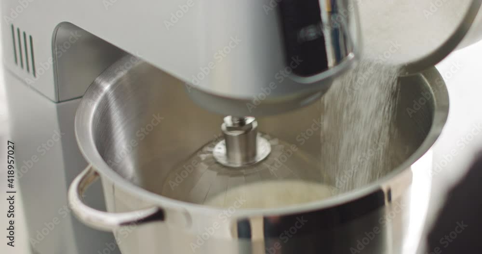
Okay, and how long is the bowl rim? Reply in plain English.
About 8.5in, I think.

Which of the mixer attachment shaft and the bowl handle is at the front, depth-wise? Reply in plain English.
The bowl handle is nearer.

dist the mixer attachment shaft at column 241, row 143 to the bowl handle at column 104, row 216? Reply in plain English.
Straight line: 6.3in.

